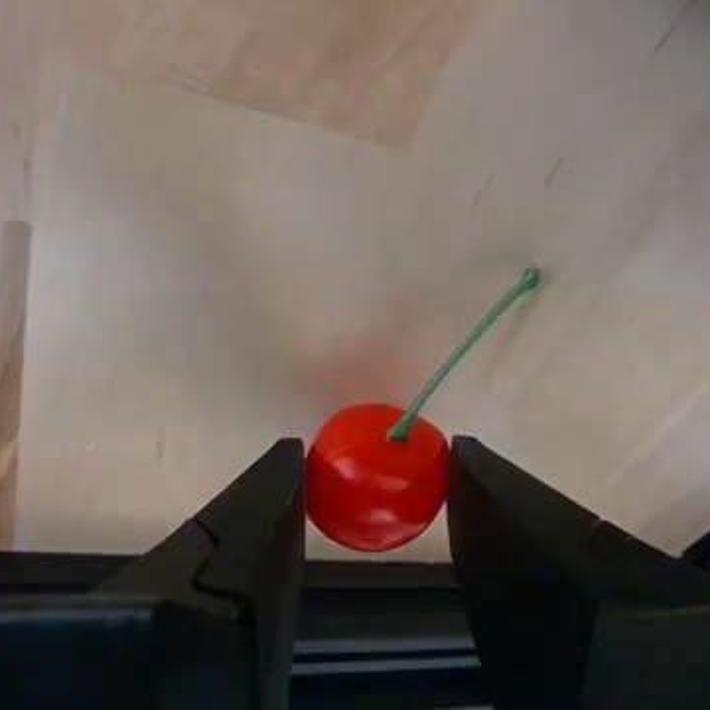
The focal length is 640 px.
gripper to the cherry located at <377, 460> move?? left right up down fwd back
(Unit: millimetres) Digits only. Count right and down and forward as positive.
-2, -7, -10
